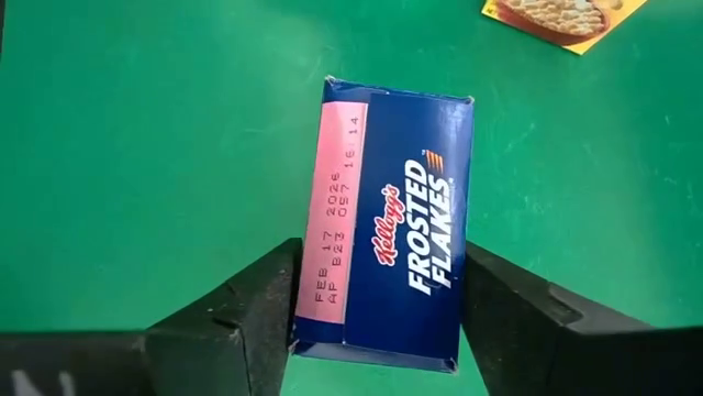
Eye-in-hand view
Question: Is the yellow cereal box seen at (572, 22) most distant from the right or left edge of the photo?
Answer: left

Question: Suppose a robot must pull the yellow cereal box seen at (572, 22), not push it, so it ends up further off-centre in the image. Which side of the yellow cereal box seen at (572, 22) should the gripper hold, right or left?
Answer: right

